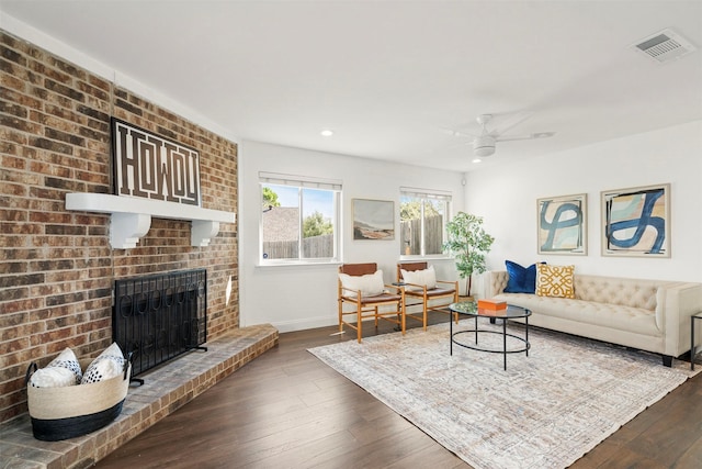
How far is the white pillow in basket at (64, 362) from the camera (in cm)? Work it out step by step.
Edge pixels: (49, 362), (81, 380)
Physical span ~ 21.4 cm
Span in the image = sqrt((81 - 49)**2 + (380 - 362)**2) = 37 px
Focal length ~ 340 px
Depth = focal length * physical span / span in the image = 340 * 21.4 / 37 = 196.6 cm
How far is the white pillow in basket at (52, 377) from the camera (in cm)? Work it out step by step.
Edge pixels: (30, 377), (76, 377)
Physical span ~ 25.0 cm
Span in the image = 76 - 30 = 46 px
Depth = focal length * physical span / span in the image = 340 * 25.0 / 46 = 184.8 cm
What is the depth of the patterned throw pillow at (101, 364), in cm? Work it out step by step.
Edge pixels: (80, 384), (120, 348)
Physical span ~ 31.1 cm
Span in the image = sqrt((120 - 80)**2 + (384 - 348)**2) = 54 px
Depth = focal length * physical span / span in the image = 340 * 31.1 / 54 = 195.8 cm
